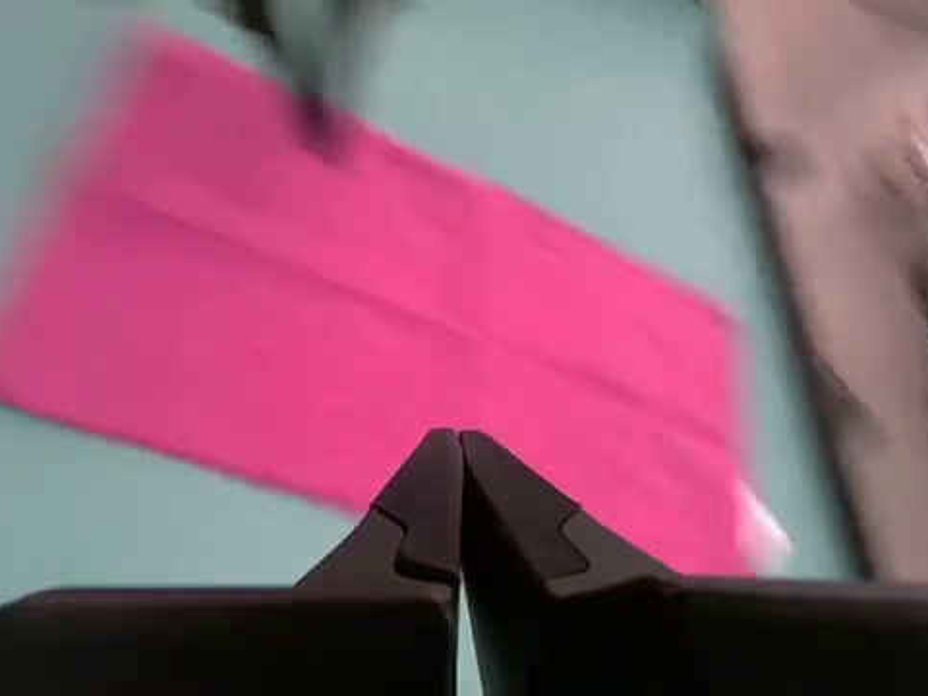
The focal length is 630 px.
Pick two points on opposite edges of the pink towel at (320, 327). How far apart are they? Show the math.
Real size: about 46.7 cm
Edge pixels: (51, 201), (736, 522)
Size in the image = sqrt((736 - 51)^2 + (522 - 201)^2) = 756 px
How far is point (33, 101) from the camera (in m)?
0.325
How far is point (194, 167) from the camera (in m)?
0.352
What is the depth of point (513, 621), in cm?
6.8
